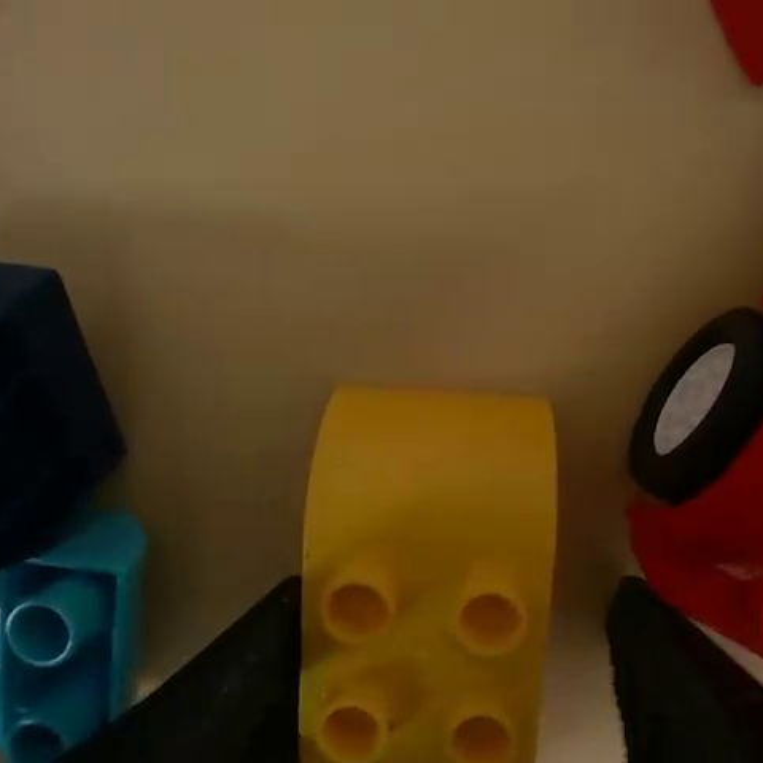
Moving the dark blue block @ (7, 414) only sideways to close the gap with the curved yellow block @ (431, 495), does it go left or right?
=> Right
If you stood where the camera is, facing the same way, which way, right or left, would you turn your head to look straight at the teal block @ (70, 622)?
=> Left
If the gripper were directly over the curved yellow block @ (431, 495) but should be over the teal block @ (70, 622), which way should it shift to correct the error, right or left?
=> Left
If the two vertical halves of the frame changed places, would the dark blue block @ (7, 414) be found to the right of the centre line?
=> Yes
